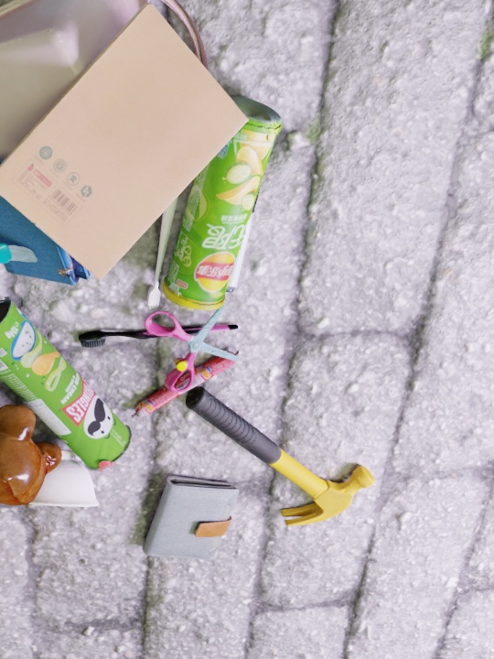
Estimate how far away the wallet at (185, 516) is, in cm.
113.0
